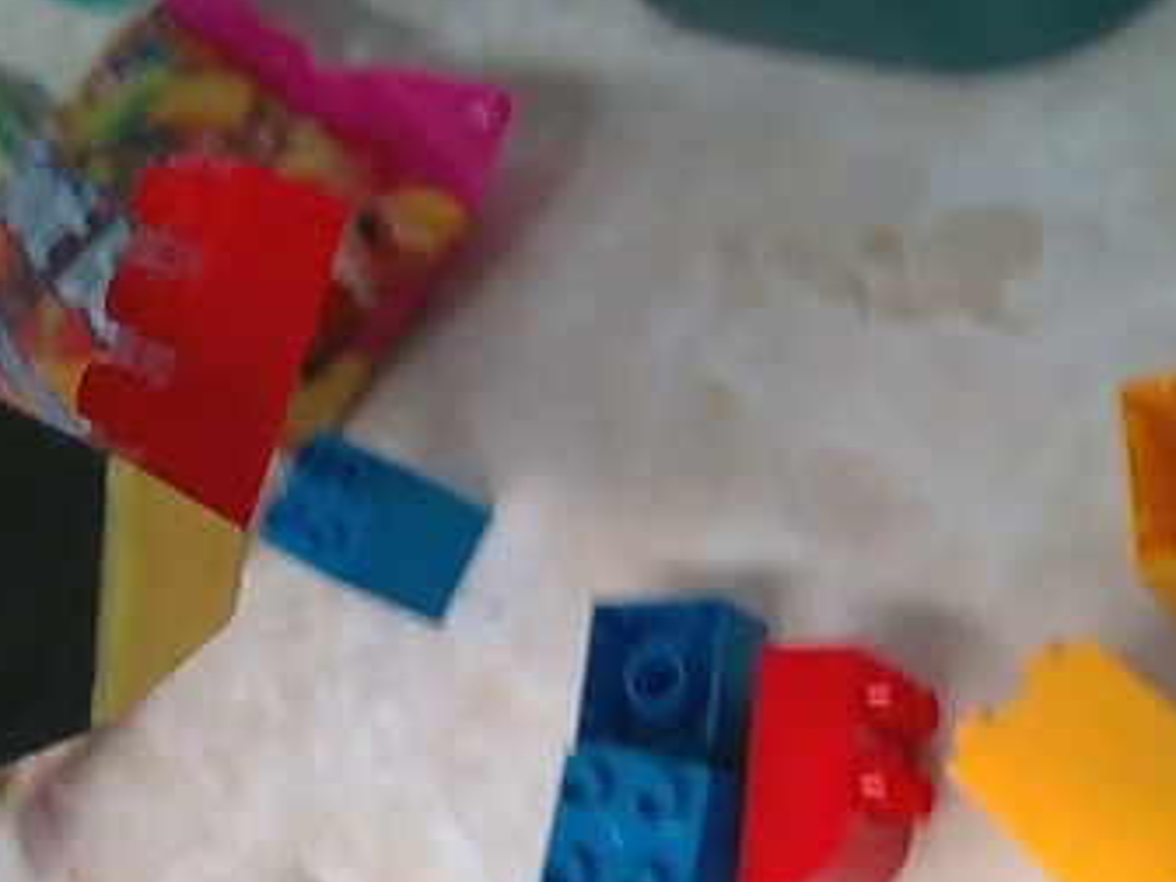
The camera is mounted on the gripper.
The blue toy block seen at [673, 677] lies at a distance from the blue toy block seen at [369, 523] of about 8 cm.
